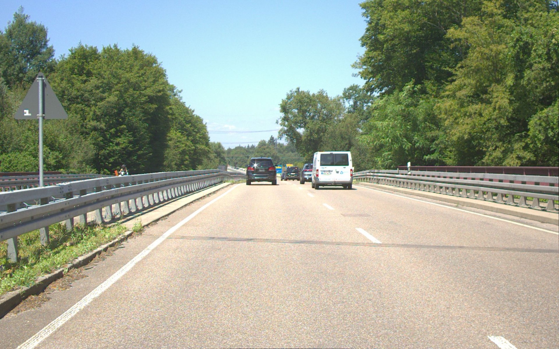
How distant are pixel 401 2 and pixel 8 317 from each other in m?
54.0

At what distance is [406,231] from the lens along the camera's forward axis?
17837mm

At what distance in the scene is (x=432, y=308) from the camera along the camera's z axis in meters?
9.31

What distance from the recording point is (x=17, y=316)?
30.0 ft

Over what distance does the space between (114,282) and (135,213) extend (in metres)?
10.8

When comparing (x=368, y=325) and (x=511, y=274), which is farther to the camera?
(x=511, y=274)

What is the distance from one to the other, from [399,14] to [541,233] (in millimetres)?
44156

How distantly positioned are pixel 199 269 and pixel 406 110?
151ft

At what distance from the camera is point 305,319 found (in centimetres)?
880

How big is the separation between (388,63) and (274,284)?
64.3 m

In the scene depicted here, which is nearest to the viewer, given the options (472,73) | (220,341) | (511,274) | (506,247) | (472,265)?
(220,341)

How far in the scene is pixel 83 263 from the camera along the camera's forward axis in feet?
41.8

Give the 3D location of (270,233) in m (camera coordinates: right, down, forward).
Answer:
(-0.13, 1.10, 17.50)

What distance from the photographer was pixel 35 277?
10499 mm

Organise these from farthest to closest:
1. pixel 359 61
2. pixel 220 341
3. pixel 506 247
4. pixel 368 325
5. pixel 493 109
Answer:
pixel 359 61
pixel 493 109
pixel 506 247
pixel 368 325
pixel 220 341

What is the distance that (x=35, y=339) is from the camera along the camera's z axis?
7929 millimetres

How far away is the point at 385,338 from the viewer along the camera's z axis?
7.92 m

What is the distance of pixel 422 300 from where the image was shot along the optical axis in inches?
388

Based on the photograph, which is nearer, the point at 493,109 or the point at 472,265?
the point at 472,265

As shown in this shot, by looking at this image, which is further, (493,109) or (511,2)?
(511,2)

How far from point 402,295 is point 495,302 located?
986 millimetres

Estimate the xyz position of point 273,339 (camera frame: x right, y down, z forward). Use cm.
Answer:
(-3, 132, 785)

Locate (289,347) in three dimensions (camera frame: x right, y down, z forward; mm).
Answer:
(90, 1325, 7554)
